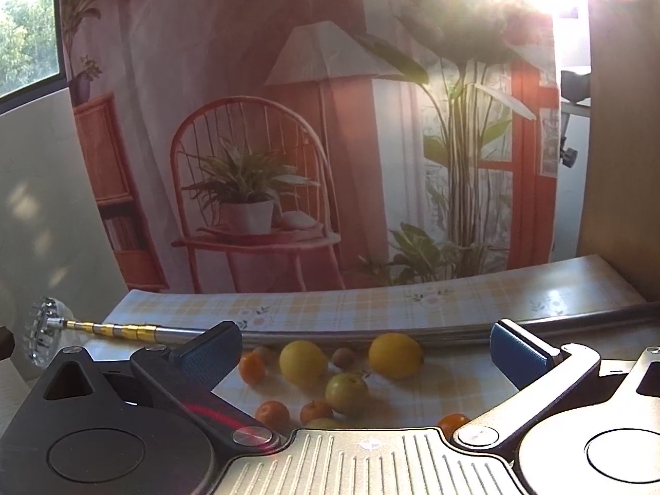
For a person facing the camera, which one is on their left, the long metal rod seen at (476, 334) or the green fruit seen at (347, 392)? the long metal rod
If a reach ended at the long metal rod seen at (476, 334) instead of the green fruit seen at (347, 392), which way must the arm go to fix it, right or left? left
